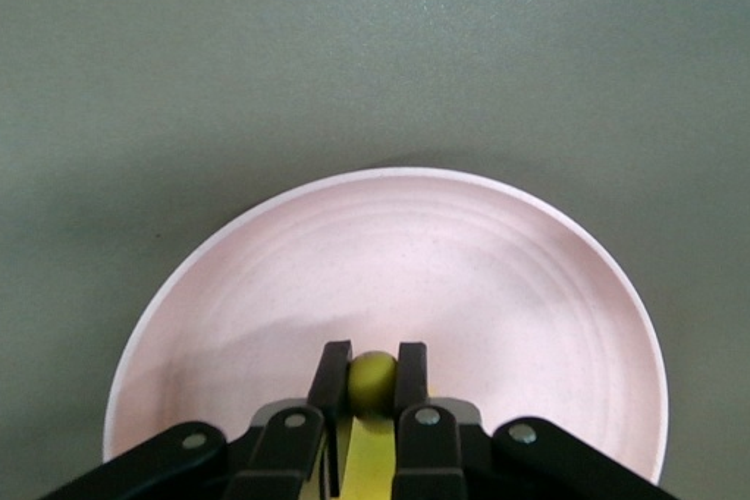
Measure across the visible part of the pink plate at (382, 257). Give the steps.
Real span ≈ 17.2 cm
Edge pixels: (148, 308), (652, 329)
Apparent span = √((652 − 148)² + (329 − 308)²) = 504 px
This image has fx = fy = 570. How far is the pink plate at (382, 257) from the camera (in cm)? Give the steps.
Depth = focal length × real span / apparent span = 570 × 17.2 / 504 = 19.5 cm
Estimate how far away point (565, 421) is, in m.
0.215
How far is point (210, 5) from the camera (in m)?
0.192
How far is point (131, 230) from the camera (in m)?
0.197
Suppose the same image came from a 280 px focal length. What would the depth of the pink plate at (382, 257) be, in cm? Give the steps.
Depth = focal length × real span / apparent span = 280 × 17.2 / 504 = 9.6 cm
